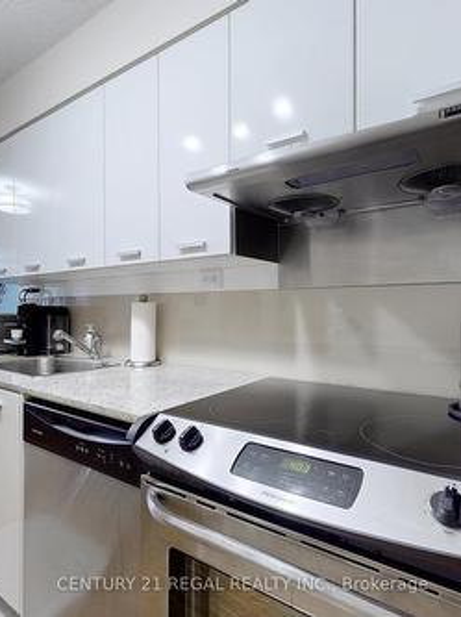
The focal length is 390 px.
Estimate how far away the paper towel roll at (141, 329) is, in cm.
176.4
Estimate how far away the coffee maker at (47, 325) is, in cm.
218.6
